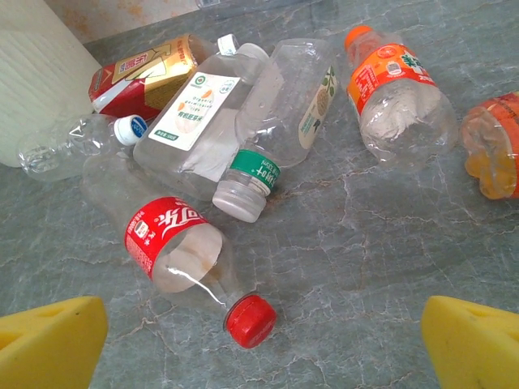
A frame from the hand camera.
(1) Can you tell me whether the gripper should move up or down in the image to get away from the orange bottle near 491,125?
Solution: Down.
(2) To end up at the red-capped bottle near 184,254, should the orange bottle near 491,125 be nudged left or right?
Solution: Left.
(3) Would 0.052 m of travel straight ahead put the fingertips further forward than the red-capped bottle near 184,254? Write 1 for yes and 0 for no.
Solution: 0
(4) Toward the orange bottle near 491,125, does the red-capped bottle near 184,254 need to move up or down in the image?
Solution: Up.
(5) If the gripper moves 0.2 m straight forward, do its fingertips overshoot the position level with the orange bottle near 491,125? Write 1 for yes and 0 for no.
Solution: 1
